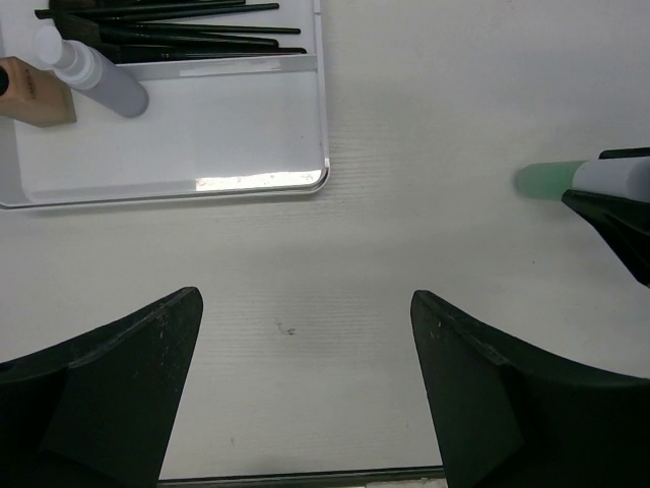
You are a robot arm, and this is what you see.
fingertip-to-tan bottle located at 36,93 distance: 10.8 inches
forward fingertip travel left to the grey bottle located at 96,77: 6.7 inches
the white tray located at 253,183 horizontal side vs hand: left
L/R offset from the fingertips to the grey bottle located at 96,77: left: 5.7 inches
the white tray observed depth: 13.6 inches
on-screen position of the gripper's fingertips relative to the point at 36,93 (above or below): below
